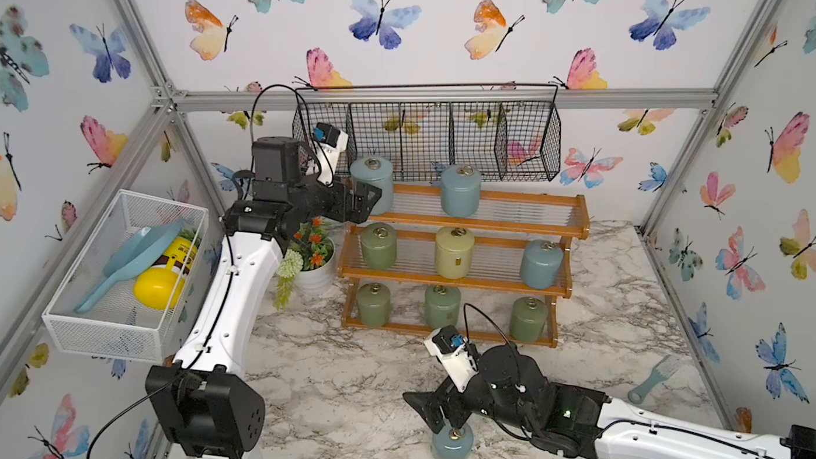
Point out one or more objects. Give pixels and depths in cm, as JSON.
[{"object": "yellow canister", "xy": [454, 244], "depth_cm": 88.1}, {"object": "teal dustpan scoop", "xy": [138, 253], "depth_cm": 68.6}, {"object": "yellow bottle", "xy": [160, 287], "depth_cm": 70.9}]
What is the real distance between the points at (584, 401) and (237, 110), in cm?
92.3
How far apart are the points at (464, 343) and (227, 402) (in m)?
0.308
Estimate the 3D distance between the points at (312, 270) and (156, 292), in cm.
34.6
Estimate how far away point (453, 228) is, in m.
0.884
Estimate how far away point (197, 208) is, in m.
0.781
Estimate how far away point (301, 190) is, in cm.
66.2
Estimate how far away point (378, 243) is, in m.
0.899
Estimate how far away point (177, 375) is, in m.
0.452
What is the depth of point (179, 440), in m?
0.500
